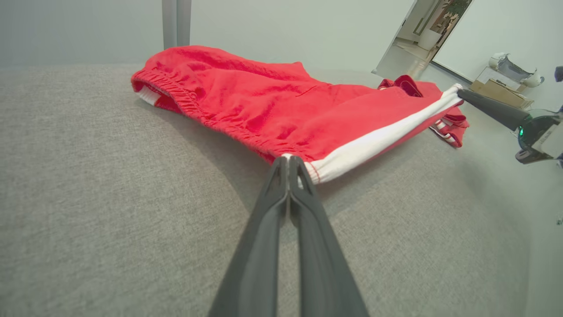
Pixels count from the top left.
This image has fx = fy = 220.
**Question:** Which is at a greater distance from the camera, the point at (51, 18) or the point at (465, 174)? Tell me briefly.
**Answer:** The point at (51, 18).

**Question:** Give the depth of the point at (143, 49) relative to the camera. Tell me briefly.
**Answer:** Somewhere near 51.2 cm.

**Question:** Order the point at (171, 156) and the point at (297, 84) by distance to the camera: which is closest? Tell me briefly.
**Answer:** The nearer one is the point at (171, 156).

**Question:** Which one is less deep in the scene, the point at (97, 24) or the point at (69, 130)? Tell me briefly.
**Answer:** That would be the point at (69, 130).

